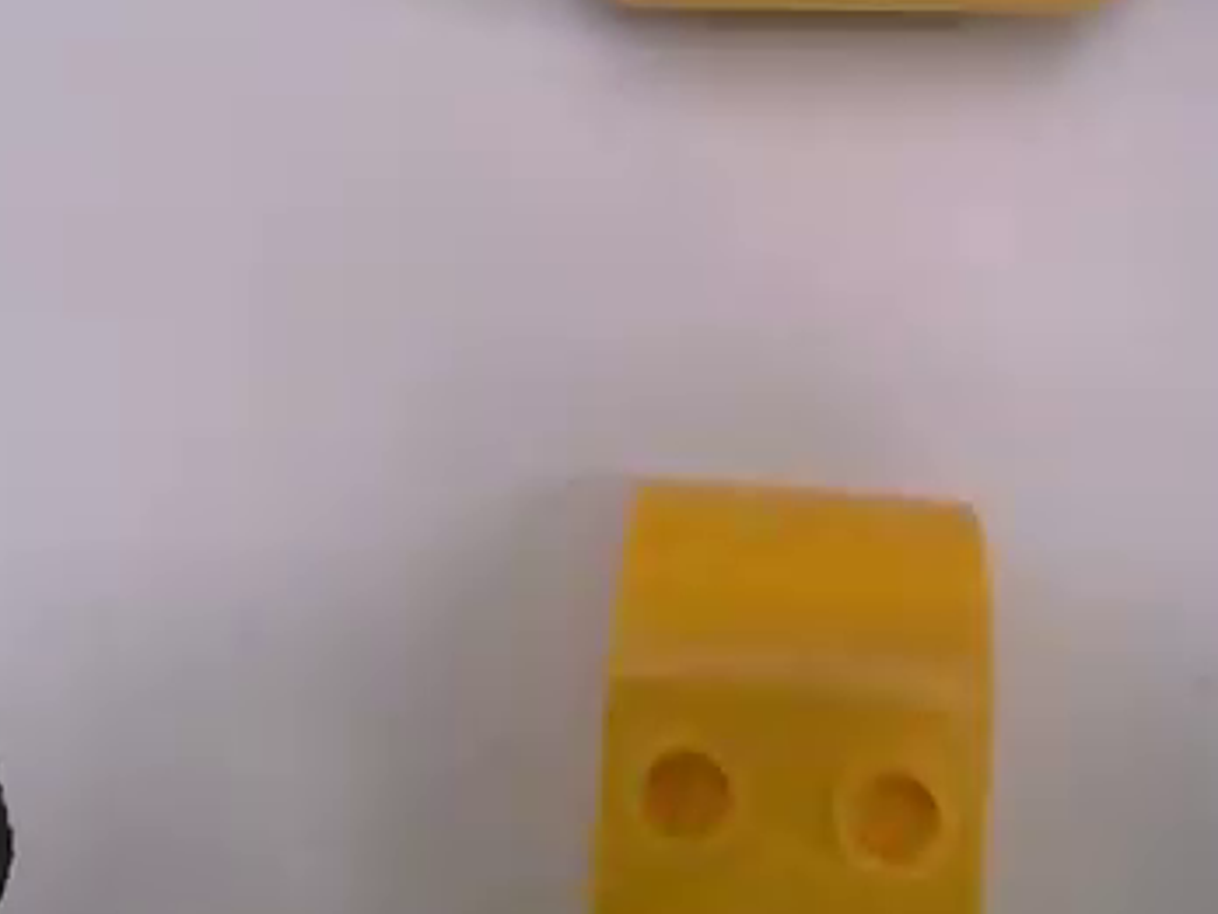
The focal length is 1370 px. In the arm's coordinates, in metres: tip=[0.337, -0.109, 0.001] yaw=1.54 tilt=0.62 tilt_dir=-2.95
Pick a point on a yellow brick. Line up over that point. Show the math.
Yellow brick: pixel (796, 807)
Going straight down, the gripper lands at: (683, 740)
Gap right in the picture ≈ 0.009 m
Gap up in the picture ≈ -0.005 m
Picture right, in the arm's axes = (cos(yaw), sin(yaw)) = (cos(1.54), sin(1.54)) = (0.031, 1.000)
Picture up, in the arm's axes = (-sin(yaw), cos(yaw)) = (-1.000, 0.031)
Move = gap right * picture right + gap up * picture up = 0.009 * (0.031, 1.000) + (-0.005) * (-1.000, 0.031) = (0.005, 0.009) m
New position = tip + move = (0.337, -0.109) + (0.005, 0.009) = (0.342, -0.100) m
Distance to move = sqrt(0.005^2 + 0.009^2) = 0.010 m
Already lined up (within 0.02 m)? 0.010 < 0.02, so yes
